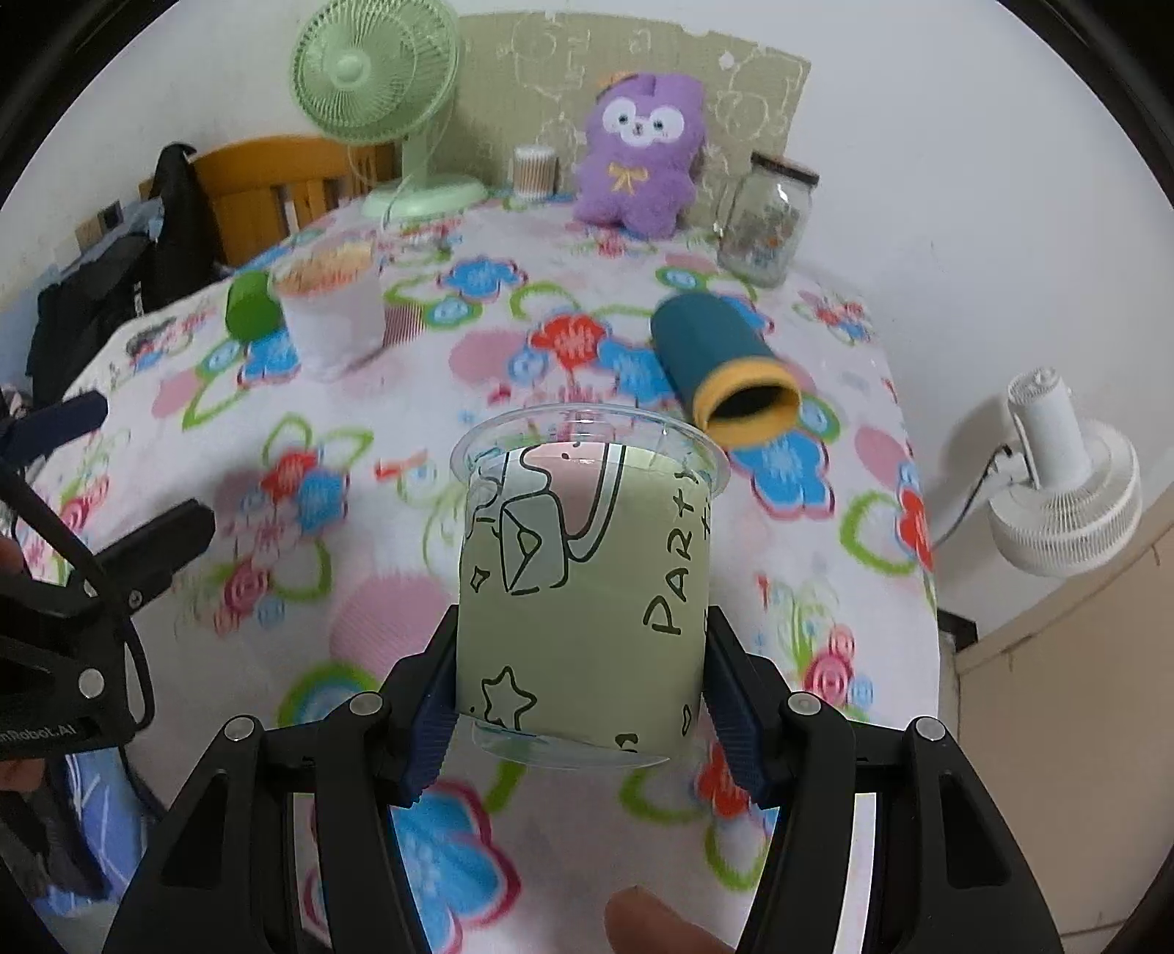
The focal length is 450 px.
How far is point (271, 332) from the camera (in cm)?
28.9
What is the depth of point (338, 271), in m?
0.229
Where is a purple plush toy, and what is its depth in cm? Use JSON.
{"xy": [646, 127], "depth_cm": 36.4}
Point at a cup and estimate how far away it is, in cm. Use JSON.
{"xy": [585, 555], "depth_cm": 8.4}
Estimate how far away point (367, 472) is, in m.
0.223
